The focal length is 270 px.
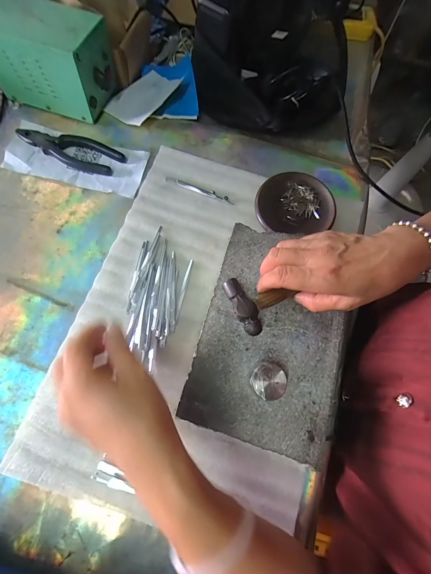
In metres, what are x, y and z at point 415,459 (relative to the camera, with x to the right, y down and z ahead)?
(0.152, 0.131, 0.205)

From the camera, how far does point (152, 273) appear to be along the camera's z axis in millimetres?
358

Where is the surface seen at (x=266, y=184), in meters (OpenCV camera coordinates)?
(0.076, -0.151, 0.402)

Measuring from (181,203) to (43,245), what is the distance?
0.665 ft

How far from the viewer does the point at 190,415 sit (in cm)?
26.9

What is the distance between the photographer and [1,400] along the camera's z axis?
1.047 feet

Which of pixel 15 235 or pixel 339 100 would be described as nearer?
pixel 15 235

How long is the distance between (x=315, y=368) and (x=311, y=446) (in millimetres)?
75

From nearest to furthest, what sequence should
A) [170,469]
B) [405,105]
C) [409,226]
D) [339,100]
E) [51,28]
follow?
[170,469], [409,226], [51,28], [339,100], [405,105]

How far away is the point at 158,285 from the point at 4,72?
39.6 cm

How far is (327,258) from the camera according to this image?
0.248 m

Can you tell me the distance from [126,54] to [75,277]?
0.367 meters

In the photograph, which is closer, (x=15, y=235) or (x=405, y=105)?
(x=15, y=235)

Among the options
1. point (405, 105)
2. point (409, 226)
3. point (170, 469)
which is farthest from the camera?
point (405, 105)

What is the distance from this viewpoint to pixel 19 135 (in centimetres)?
42.3

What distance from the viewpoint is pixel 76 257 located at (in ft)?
1.225

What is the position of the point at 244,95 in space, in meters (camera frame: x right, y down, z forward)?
(0.047, -0.303, 0.429)

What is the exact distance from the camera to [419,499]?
0.634ft

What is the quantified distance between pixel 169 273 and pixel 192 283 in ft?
0.108

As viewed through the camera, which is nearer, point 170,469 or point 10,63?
point 170,469

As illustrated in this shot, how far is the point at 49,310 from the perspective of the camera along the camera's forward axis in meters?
0.349

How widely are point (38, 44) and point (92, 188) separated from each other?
0.181m

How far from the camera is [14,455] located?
299 millimetres
